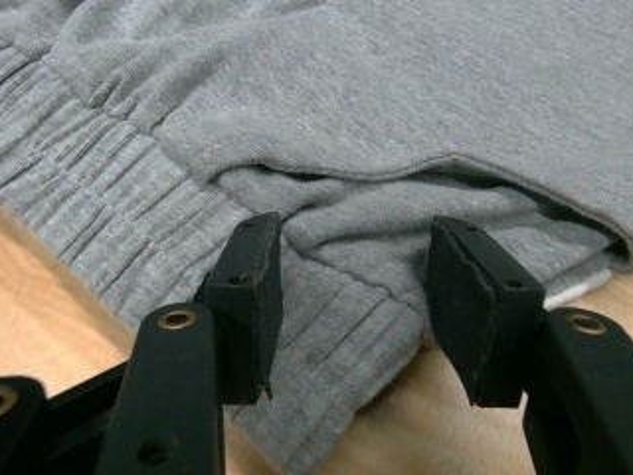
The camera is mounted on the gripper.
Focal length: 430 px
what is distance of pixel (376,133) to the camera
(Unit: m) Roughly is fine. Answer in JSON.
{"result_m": 0.13}

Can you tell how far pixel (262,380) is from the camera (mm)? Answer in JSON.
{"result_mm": 78}

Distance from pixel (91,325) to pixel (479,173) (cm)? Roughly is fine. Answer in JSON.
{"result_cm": 11}

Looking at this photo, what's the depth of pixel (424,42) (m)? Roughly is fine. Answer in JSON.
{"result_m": 0.16}

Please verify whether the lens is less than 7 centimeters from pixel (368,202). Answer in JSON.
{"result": false}

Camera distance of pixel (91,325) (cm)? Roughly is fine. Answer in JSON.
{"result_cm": 11}

